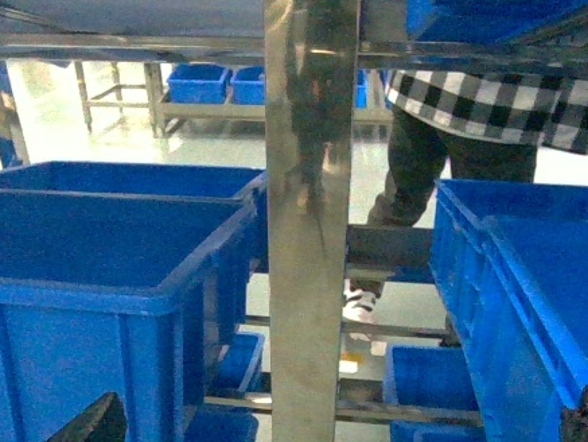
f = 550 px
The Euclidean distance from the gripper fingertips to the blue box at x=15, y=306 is 376 millimeters.
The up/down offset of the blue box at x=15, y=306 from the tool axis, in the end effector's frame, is 153 millimeters down.
